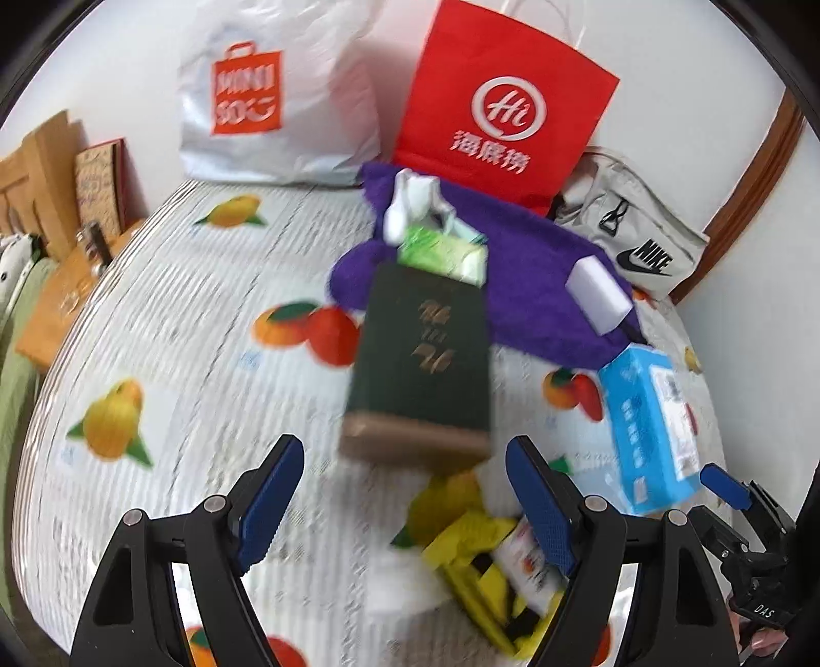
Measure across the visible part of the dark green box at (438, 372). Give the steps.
True span ≈ 7.5 cm
Edges: (355, 357), (489, 382)
Apparent span = √((489 − 355)² + (382 − 357)²) = 136 px
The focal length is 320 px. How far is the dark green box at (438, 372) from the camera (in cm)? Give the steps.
Depth = focal length × true span / apparent span = 320 × 7.5 / 136 = 17.6 cm
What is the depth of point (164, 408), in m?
0.167
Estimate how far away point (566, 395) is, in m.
0.267
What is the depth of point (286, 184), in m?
0.321
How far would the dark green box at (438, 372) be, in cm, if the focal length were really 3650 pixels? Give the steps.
Depth = focal length × true span / apparent span = 3650 × 7.5 / 136 = 201.3 cm
